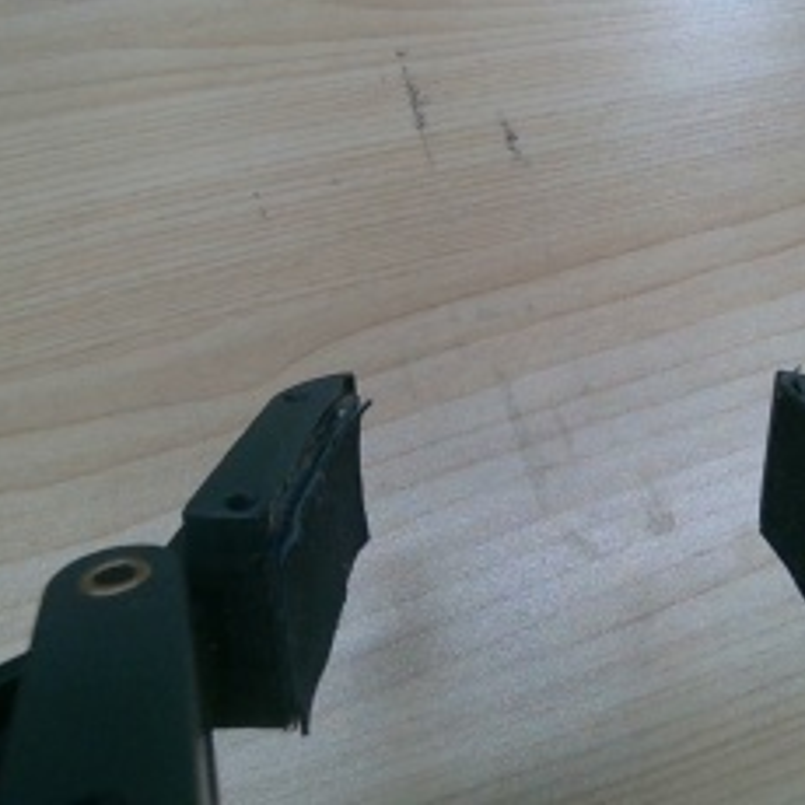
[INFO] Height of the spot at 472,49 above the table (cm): 0
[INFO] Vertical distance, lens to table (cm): 15
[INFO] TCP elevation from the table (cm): 4
